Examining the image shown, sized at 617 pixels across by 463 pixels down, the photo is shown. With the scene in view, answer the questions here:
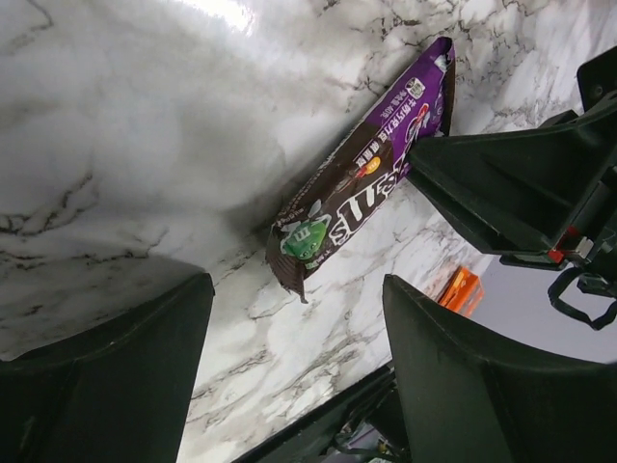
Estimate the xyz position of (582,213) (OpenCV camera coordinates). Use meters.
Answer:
(0.133, -0.011, 0.182)

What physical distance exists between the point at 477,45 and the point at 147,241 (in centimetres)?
20.5

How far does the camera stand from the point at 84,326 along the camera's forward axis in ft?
0.398

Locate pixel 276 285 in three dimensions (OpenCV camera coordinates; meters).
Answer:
(-0.018, 0.025, 0.193)

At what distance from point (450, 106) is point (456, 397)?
15.9cm

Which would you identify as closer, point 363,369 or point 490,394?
point 490,394

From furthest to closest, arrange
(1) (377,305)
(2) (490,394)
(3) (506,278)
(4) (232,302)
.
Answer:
1. (3) (506,278)
2. (1) (377,305)
3. (4) (232,302)
4. (2) (490,394)

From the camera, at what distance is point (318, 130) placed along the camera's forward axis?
153 mm

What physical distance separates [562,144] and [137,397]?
212 millimetres

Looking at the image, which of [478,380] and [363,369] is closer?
[478,380]

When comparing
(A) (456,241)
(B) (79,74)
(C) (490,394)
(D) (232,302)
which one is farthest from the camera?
(A) (456,241)

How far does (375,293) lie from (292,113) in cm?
20.5

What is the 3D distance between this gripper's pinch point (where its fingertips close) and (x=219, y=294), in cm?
3.7

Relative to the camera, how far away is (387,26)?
0.149m

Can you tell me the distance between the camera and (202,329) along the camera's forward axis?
139 millimetres

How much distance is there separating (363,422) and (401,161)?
44.4 cm

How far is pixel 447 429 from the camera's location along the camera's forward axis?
0.080 m

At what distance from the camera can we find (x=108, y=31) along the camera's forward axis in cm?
8.4

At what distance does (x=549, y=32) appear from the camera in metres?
0.282

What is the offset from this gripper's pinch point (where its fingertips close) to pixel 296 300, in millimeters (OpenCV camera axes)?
(-2, 18, 68)

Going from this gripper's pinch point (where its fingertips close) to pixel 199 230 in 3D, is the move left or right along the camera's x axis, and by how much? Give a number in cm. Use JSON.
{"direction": "left", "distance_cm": 3.4}

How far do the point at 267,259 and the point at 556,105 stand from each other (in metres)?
0.422

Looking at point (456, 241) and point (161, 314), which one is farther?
point (456, 241)

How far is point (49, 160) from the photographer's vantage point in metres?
0.089

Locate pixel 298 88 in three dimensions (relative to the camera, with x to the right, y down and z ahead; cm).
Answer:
(-0.4, -5.2, 13.3)

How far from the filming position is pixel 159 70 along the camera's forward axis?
0.096 m

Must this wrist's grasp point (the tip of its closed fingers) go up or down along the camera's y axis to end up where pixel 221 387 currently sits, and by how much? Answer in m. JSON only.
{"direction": "down", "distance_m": 0.065}
